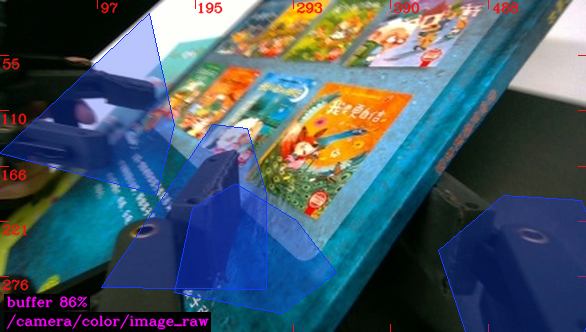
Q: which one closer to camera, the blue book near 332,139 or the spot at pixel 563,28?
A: the blue book near 332,139
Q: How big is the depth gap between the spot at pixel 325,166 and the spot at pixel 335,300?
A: 2.4 cm
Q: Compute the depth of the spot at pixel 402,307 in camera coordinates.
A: 10.3 cm
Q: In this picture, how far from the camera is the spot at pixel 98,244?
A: 15.1 cm
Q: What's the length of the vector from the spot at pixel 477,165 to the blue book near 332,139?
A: 6.3 cm
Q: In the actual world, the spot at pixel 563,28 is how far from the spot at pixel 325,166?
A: 19.6 cm
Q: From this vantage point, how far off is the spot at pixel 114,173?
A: 19.6 cm
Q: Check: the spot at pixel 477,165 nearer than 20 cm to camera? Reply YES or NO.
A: YES
